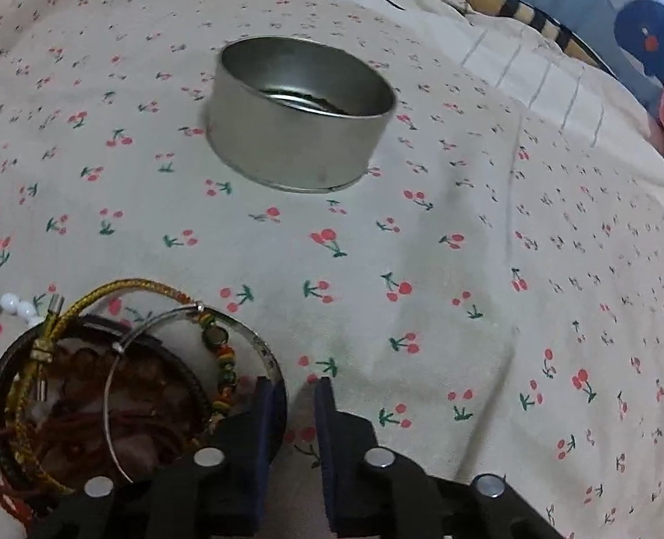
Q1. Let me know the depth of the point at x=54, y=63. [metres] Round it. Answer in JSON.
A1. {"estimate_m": 0.19}

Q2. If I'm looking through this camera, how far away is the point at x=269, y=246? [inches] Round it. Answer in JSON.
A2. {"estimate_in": 6}

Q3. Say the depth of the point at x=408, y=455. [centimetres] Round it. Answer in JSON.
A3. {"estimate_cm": 11}

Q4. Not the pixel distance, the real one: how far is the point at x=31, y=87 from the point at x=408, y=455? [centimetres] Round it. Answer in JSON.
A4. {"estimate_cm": 34}

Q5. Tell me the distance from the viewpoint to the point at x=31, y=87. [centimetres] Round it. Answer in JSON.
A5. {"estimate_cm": 18}

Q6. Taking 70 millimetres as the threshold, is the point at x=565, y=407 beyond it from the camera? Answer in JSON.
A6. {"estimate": true}

